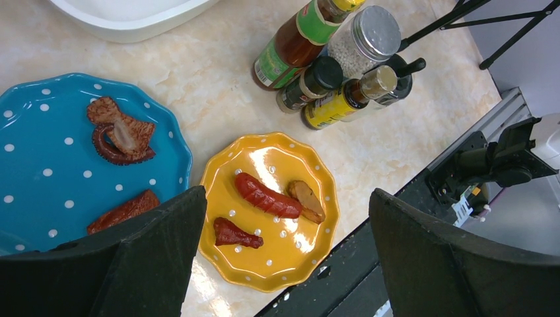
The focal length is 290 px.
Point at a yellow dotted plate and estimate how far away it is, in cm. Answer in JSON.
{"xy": [271, 156], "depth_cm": 38.2}
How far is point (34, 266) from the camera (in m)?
0.05
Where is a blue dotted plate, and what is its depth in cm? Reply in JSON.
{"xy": [63, 186], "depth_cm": 28.2}
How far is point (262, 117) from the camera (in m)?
0.39
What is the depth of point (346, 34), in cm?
30.7
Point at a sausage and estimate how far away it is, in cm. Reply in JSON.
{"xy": [279, 205], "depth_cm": 34.6}
